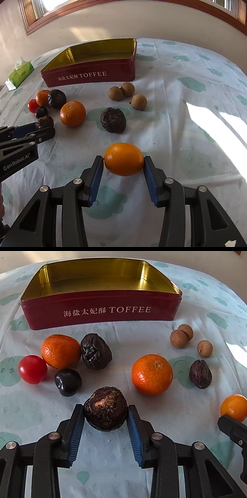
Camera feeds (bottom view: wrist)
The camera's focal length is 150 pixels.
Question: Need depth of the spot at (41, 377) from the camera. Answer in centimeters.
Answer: 12.6 cm

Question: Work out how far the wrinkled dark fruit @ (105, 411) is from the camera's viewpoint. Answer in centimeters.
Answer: 10.5 cm

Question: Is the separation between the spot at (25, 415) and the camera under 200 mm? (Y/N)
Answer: Y

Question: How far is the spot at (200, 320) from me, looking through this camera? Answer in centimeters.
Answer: 23.6 cm

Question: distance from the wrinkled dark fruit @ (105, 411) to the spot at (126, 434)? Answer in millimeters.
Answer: 38 mm

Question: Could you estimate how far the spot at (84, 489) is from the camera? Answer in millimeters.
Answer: 93 mm

